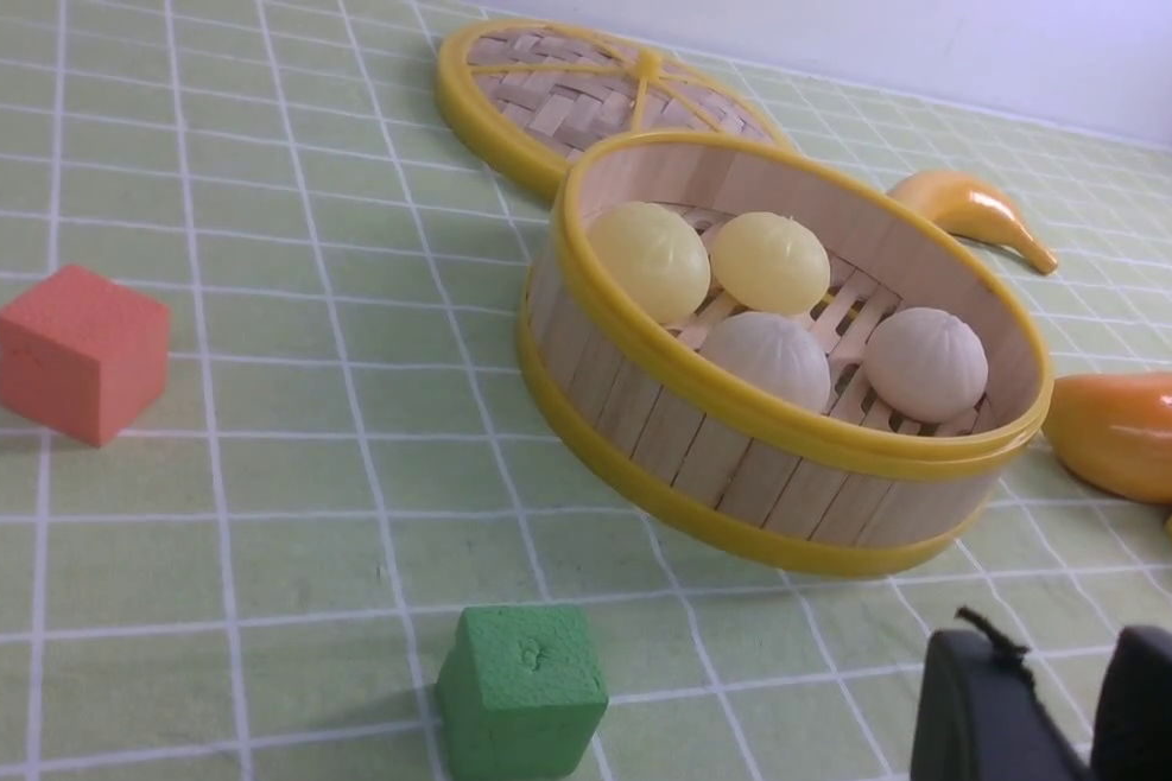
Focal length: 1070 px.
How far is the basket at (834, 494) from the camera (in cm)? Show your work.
Physical size ≈ 18.9 cm
Opposite edges: (547, 245), (1000, 471)
Size in the image = √((1000 - 547)² + (471 - 245)²) = 506 px
Distance = focal length · physical size / size in the image = 1070 · 18.9 / 506 = 40.0 cm
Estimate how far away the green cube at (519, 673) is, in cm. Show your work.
Physical size ≈ 4.6 cm
Opposite edges: (514, 606), (529, 779)
Size in the image = √((529 - 514)² + (779 - 606)²) = 174 px
Distance = focal length · physical size / size in the image = 1070 · 4.6 / 174 = 28.3 cm
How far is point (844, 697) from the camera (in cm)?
35.7
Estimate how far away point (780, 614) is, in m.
0.38
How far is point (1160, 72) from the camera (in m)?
1.03
